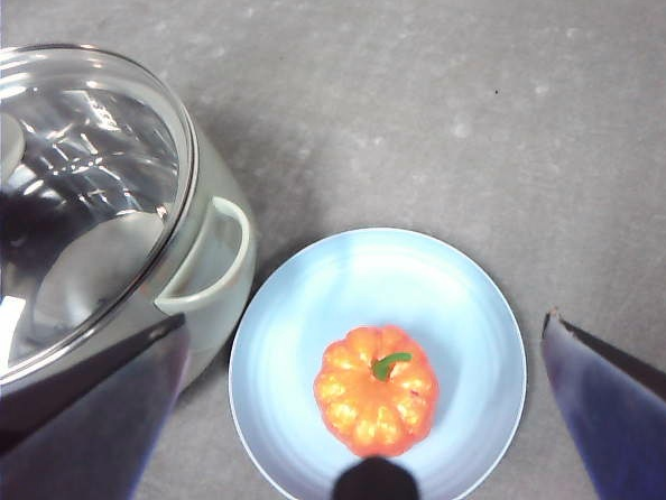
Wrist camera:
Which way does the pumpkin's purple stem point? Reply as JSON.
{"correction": "the stem is green, not purple", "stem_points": "right"}
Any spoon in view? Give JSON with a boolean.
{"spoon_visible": false}
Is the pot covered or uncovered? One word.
Covered
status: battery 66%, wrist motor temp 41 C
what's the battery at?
66%
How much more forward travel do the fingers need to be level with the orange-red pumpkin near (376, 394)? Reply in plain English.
Around 12.8 centimeters to go.
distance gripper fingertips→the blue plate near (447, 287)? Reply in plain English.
It measures 25.4 centimeters.
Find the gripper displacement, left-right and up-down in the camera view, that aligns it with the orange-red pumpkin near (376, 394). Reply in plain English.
Move the gripper 0.5 centimeters right and 12.6 centimeters down.
